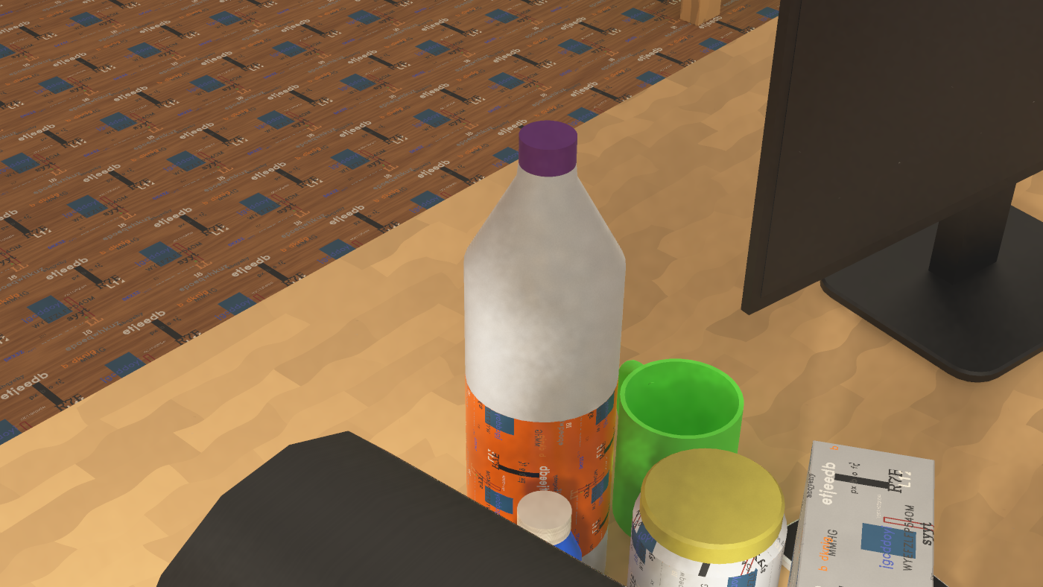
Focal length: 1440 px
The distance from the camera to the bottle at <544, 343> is 760mm.
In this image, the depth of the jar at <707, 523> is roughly 783mm.
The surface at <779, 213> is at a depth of 934mm.
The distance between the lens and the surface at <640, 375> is 924mm.
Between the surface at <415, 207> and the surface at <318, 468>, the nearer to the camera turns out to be the surface at <318, 468>.
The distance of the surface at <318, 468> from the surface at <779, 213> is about 617mm.
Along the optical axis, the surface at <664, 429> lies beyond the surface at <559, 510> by 174mm.
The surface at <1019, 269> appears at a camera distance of 1169mm.
